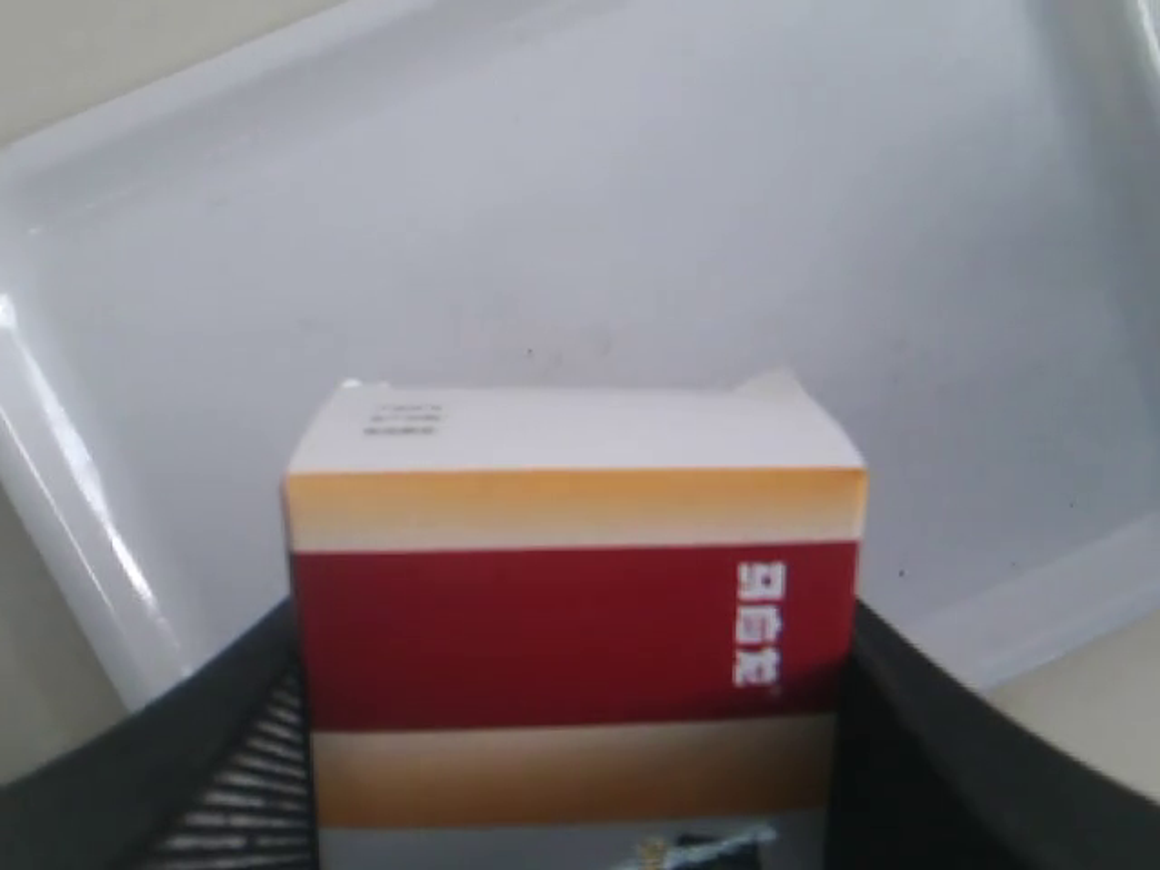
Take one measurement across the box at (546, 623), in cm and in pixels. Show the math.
True span ≈ 5.7 cm
Opposite edges: (301, 623), (850, 623)
Span in the image = 850 − 301 = 549 px
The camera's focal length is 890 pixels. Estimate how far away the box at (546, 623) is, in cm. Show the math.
Depth = focal length × true span / span in the image = 890 × 5.7 / 549 = 9.2 cm
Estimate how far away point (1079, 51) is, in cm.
20.2
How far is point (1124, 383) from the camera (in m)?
0.215
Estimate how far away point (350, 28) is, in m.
0.182
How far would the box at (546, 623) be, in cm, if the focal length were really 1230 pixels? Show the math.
Depth = focal length × true span / span in the image = 1230 × 5.7 / 549 = 12.8 cm
